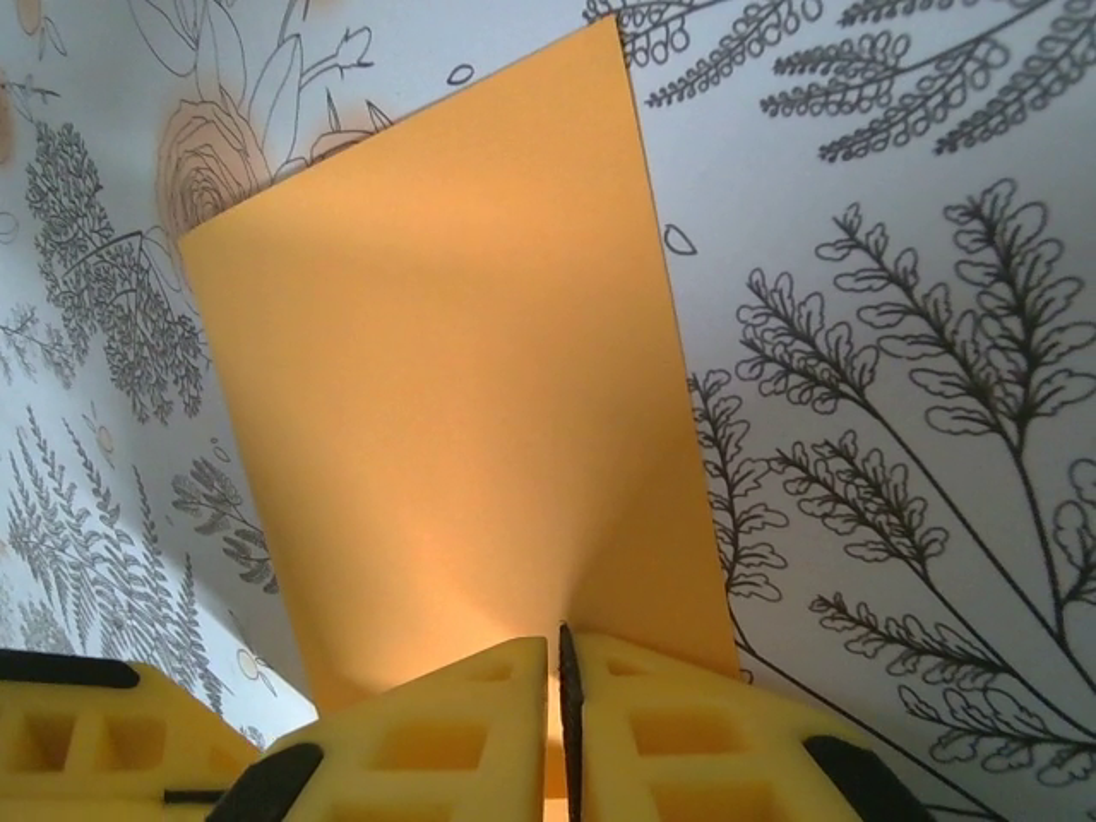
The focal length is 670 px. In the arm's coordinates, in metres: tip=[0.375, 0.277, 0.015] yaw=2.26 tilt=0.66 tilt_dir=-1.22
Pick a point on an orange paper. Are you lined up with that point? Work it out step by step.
Orange paper: at (439, 312)
Where the gripper would land, going straight down: (569, 658)
Gap right in the image ≈ -0.020 m
Gap up in the image ≈ 0.049 m
Image right, in the arm's axes = (cos(yaw), sin(yaw)) = (cos(2.26), sin(2.26)) = (-0.636, 0.772)
Image up, in the arm's axes = (-sin(yaw), cos(yaw)) = (-0.772, -0.636)
Move = gap right · image right + gap up · image up = -0.020 · (-0.636, 0.772) + 0.049 · (-0.772, -0.636) = (-0.025, -0.047) m
New position = tip + move = (0.375, 0.277) + (-0.025, -0.047) = (0.350, 0.230) m
Distance to move = √((-0.025)² + (-0.047)²) = 0.053 m
Lined up (within 0.02 m)? 0.053 ≥ 0.02, so no
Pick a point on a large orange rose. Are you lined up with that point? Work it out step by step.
Large orange rose: at (214, 166)
Where the gripper would land, going straight down: (569, 658)
Gap right in the image ≈ -0.072 m
Gap up in the image ≈ 0.073 m
Image right, in the arm's axes = (cos(yaw), sin(yaw)) = (cos(2.26), sin(2.26)) = (-0.636, 0.772)
Image up, in the arm's axes = (-sin(yaw), cos(yaw)) = (-0.772, -0.636)
Move = gap right · image right + gap up · image up = -0.072 · (-0.636, 0.772) + 0.073 · (-0.772, -0.636) = (-0.011, -0.102) m
New position = tip + move = (0.375, 0.277) + (-0.011, -0.102) = (0.364, 0.175) m
Distance to move = √((-0.011)² + (-0.102)²) = 0.103 m
Lined up (within 0.02 m)? 0.103 ≥ 0.02, so no
